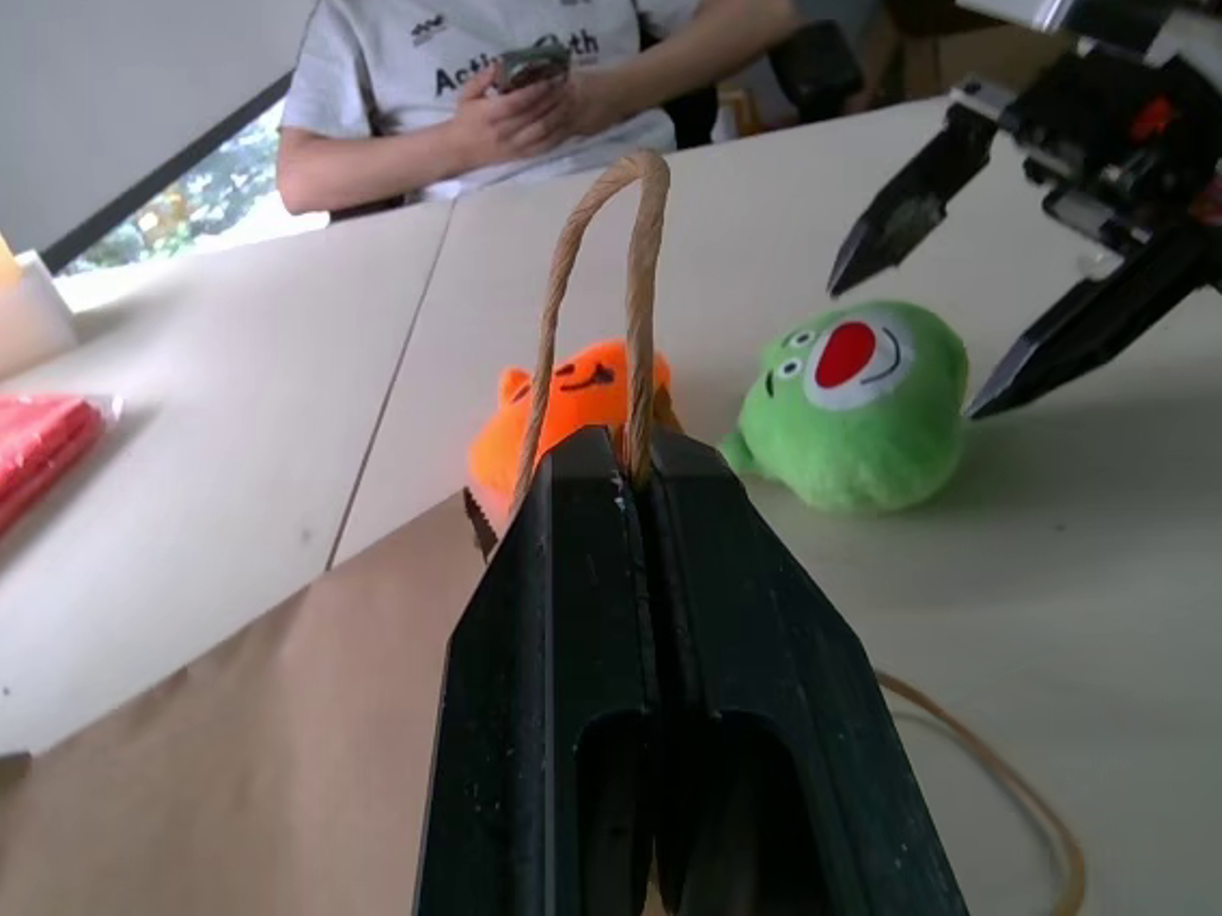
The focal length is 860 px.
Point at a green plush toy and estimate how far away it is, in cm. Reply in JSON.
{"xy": [850, 419], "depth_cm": 29.0}
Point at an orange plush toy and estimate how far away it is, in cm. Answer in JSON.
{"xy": [591, 382], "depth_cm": 34.2}
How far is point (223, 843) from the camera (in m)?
0.262
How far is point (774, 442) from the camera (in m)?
0.310
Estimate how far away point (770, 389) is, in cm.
31.7
